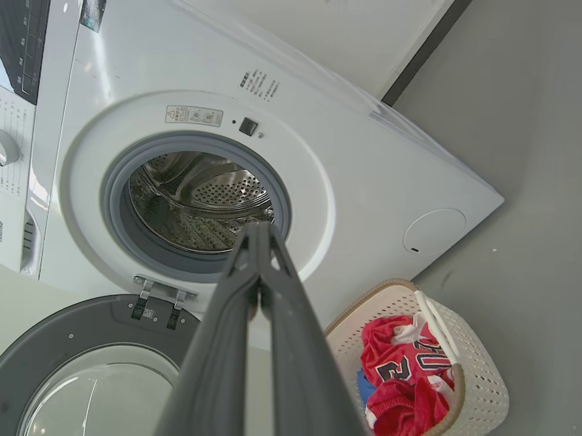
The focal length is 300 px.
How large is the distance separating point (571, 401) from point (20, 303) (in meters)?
1.620

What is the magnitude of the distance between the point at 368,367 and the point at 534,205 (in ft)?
1.324

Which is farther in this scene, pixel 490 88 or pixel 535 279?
pixel 490 88

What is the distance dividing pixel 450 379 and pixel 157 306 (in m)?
0.528

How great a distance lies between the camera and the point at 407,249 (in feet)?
1.962

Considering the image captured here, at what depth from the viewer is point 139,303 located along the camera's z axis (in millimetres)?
576

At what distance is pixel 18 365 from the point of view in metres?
0.446

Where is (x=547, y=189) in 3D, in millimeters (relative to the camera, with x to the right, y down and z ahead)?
(424, -48, 531)

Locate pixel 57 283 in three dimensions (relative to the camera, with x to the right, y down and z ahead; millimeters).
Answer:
(-489, 137, 564)

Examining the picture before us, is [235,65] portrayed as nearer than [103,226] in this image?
Yes

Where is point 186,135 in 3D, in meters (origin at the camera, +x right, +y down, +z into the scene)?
(-0.159, -0.125, 0.433)

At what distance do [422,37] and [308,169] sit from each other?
0.721 m

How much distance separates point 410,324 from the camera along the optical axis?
588 millimetres

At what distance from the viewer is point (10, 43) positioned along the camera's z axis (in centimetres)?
31.9

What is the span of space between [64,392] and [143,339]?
150 millimetres

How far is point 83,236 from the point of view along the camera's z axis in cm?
52.5

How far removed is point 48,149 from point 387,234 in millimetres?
579

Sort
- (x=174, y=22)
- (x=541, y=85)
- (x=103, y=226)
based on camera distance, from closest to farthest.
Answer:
(x=174, y=22)
(x=103, y=226)
(x=541, y=85)

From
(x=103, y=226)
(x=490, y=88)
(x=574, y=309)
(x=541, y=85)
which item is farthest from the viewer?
(x=490, y=88)

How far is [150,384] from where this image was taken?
528 mm

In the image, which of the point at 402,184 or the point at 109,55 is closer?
the point at 109,55

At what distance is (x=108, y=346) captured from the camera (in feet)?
1.712

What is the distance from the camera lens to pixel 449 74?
84.2 centimetres
